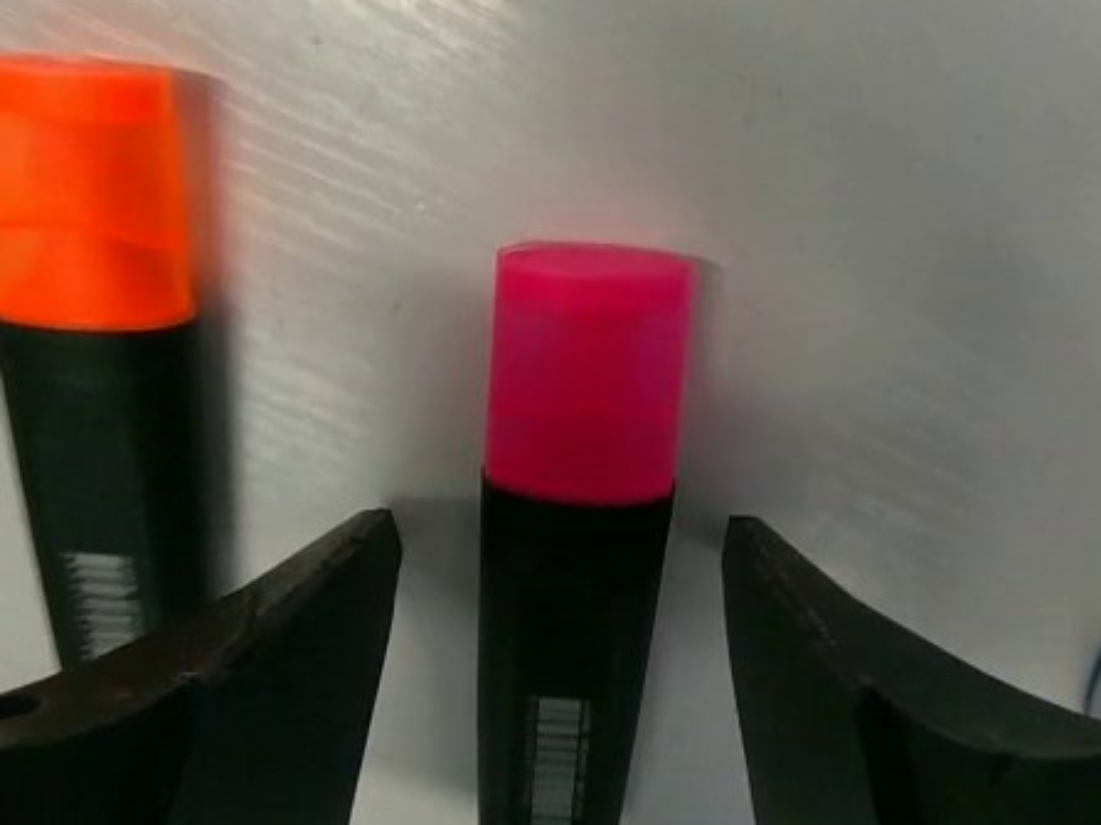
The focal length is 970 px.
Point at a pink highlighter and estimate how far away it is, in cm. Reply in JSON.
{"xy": [589, 318], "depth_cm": 12.2}
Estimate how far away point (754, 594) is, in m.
0.119
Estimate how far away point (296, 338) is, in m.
0.139
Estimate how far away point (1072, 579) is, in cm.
15.3
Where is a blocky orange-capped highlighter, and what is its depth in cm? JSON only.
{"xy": [70, 136], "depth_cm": 11.5}
